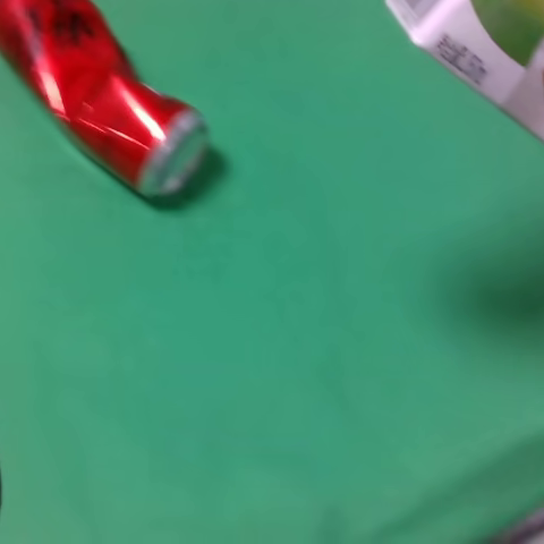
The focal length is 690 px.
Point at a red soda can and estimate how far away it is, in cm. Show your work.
Position in the image: (92, 91)
Opposite edges: (57, 120), (125, 55)
Size in the image = √((125 - 57)² + (120 - 55)²) = 94 px
Actual size ≈ 5.0 cm
Distance from the camera = focal length × actual size / size in the image = 690 × 5.0 / 94 = 36.7 cm
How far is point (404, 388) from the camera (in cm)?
36.6
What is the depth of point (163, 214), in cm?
38.0
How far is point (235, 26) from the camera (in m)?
0.448
